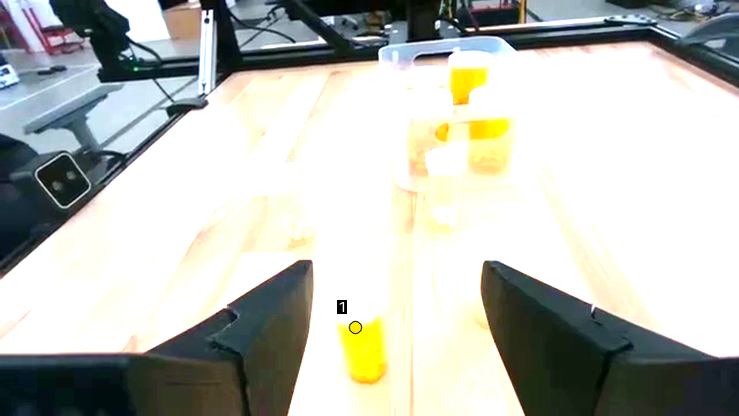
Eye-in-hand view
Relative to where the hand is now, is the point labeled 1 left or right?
left

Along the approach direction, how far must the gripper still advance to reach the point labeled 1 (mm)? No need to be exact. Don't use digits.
thirty-seven millimetres

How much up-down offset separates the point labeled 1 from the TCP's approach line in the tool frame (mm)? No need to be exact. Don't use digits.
down: forty-nine millimetres

